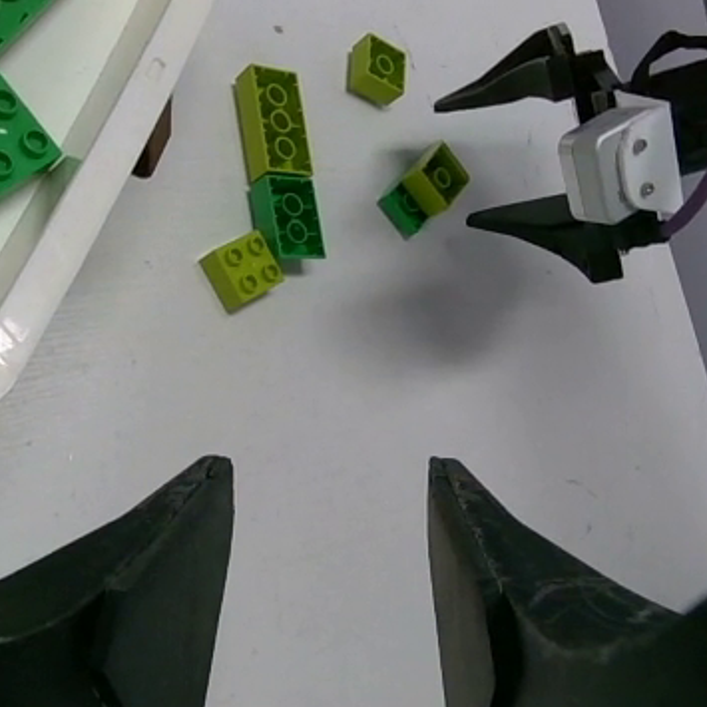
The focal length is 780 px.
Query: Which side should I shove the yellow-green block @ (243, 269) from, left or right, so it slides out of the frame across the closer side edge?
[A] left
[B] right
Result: [B] right
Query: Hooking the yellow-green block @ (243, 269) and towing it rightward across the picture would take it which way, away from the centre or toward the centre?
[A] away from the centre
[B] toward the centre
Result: [B] toward the centre
